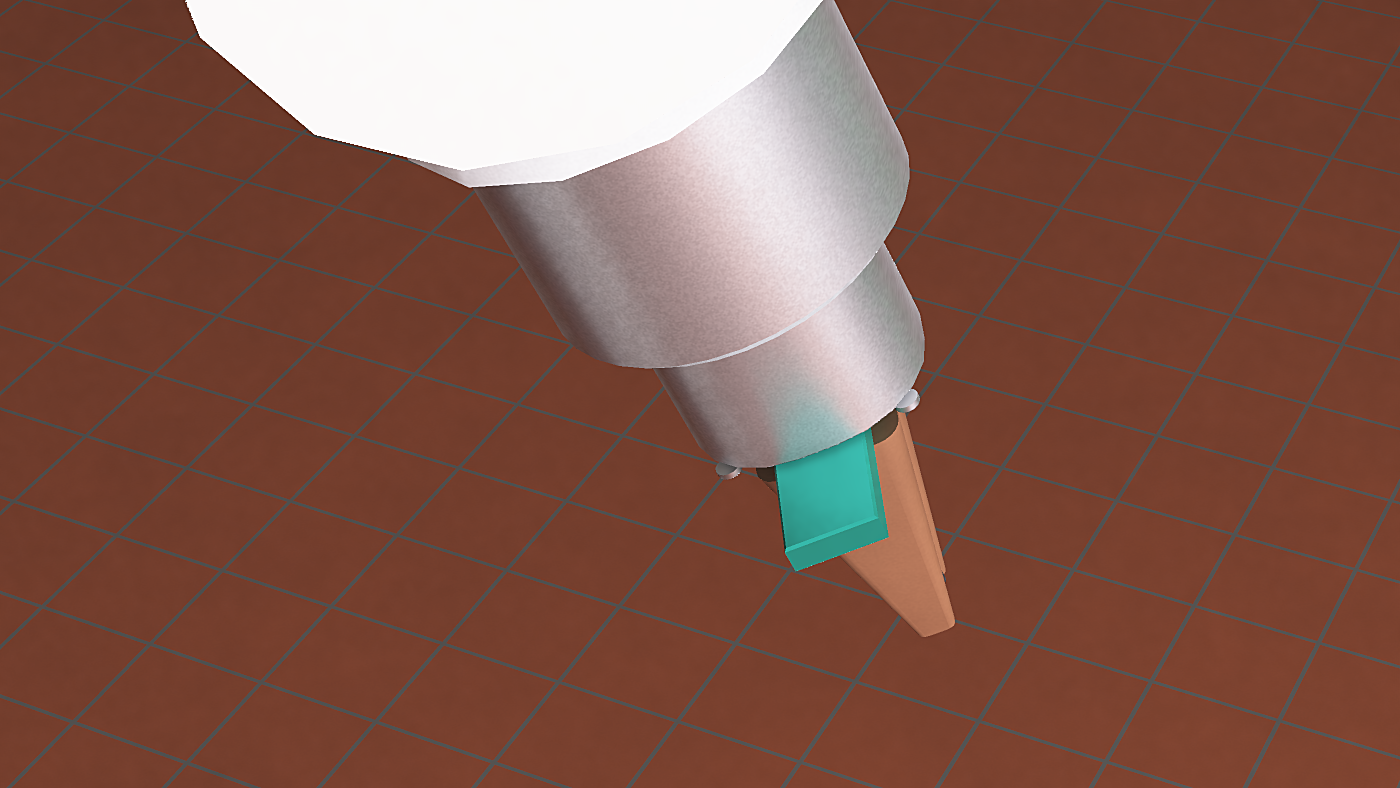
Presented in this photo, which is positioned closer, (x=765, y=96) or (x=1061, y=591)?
(x=765, y=96)

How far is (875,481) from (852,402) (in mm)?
15

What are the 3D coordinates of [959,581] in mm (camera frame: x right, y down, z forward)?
(100, 72, 1198)

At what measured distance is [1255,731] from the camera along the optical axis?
112.9cm

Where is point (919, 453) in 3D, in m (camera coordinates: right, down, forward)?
(0.089, 0.024, 1.264)

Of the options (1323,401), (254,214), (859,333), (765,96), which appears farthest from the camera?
(254,214)

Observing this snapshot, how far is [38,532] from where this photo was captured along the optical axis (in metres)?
1.22

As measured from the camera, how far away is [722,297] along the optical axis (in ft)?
1.73

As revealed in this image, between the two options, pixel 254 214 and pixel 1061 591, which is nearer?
pixel 1061 591

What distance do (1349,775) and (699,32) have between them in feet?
2.31

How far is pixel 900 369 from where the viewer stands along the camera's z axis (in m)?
0.56

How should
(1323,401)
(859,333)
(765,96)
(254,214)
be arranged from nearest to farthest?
(765,96), (859,333), (1323,401), (254,214)

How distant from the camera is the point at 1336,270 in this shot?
54.19 inches

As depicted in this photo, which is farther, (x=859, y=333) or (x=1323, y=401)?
(x=1323, y=401)

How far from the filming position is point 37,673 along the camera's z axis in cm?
115.0

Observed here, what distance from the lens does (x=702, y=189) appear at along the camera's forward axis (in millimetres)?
513

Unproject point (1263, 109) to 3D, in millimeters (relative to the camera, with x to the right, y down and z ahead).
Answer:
(269, -136, 1490)

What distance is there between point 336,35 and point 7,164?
1026 mm

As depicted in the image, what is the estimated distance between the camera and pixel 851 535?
549 mm

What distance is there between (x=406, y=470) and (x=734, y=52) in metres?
0.79

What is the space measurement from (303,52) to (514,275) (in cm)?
91.7

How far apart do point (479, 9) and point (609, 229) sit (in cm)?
6.9

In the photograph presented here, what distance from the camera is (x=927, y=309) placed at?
134.9cm
